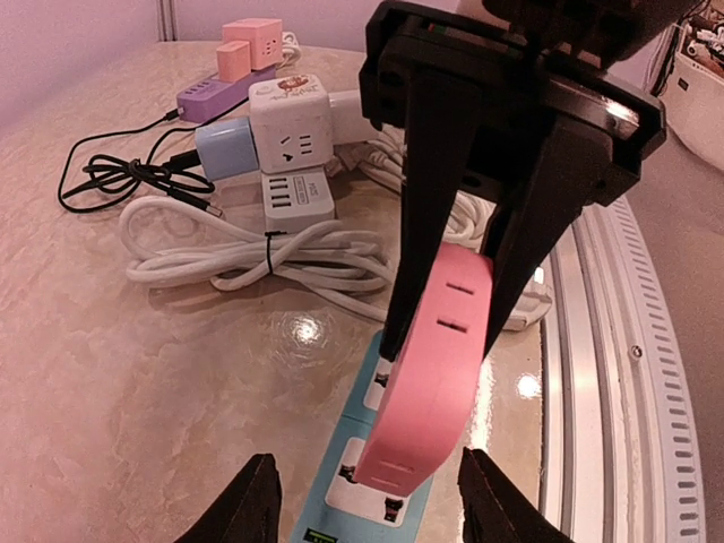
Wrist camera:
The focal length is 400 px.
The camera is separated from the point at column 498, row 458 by 19 centimetres.
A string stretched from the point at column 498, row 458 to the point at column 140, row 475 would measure 19 centimetres.
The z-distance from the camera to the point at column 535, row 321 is 25 centimetres.
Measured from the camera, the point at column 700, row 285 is 30 centimetres away.
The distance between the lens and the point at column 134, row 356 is 21 centimetres.
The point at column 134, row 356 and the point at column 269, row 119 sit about 18 centimetres from each other.
